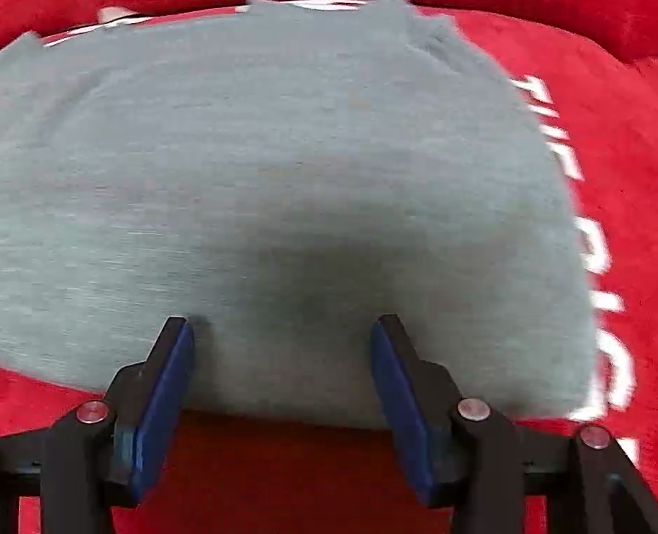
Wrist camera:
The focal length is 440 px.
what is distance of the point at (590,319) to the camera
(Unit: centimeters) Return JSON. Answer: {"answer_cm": 11.3}
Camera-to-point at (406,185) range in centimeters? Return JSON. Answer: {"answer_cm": 14.0}
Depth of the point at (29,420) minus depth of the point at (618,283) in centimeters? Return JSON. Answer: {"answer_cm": -3.2}
